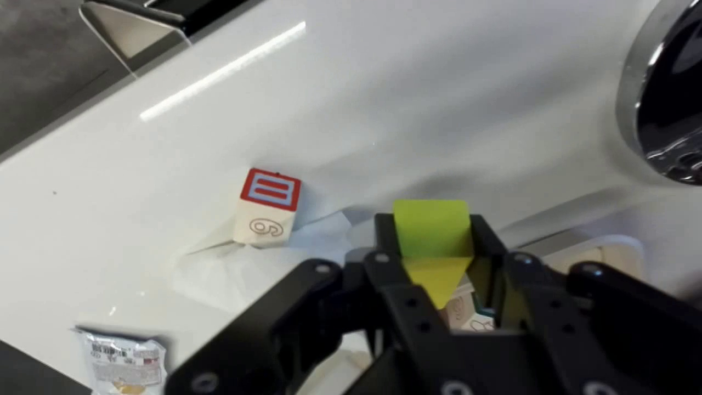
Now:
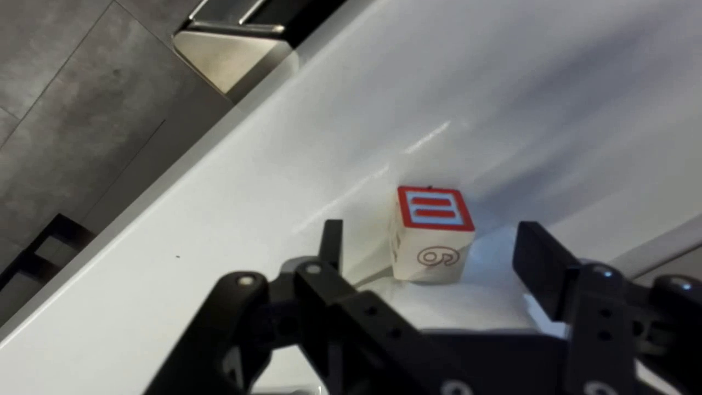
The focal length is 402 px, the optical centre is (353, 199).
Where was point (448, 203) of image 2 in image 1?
[287, 188]
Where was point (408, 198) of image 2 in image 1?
[254, 178]
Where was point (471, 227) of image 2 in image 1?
[294, 208]
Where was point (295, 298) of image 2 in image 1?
on the gripper
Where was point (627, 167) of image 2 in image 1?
[430, 187]
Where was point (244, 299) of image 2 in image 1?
on the gripper
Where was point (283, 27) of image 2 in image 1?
[183, 18]
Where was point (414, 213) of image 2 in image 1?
[254, 190]
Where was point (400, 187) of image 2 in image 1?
[252, 169]
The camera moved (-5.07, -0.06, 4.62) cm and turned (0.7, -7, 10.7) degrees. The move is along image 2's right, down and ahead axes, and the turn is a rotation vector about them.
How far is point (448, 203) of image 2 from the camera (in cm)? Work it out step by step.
Match in image 1: (287, 188)
Lens distortion: small
Without the rotation = (287, 188) rotated by (-0.7, 7, -10.7) degrees = (336, 201)
Shift in x = 336 - 448 = -112 px
Pixels from centre = 336 - 353 = -17 px
Depth = (focal length × move right - pixels from centre × move ahead) / shift = (402 × (-5.07) - (-17) × 4.62) / (-112) = (-2038.14 - (-78.54)) / (-112) = -1959.6 / (-112) = 17.5 cm
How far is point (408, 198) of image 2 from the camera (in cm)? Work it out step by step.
Match in image 1: (254, 178)
Lens distortion: small
Without the rotation = (254, 178) rotated by (-0.7, 7, -10.7) degrees = (303, 197)
Shift in x = 303 - 408 = -105 px
Pixels from centre = 303 - 353 = -50 px
Depth = (focal length × move right - pixels from centre × move ahead) / shift = (402 × (-5.07) - (-50) × 4.62) / (-105) = (-2038.14 - (-231)) / (-105) = -1807.14 / (-105) = 17.2 cm
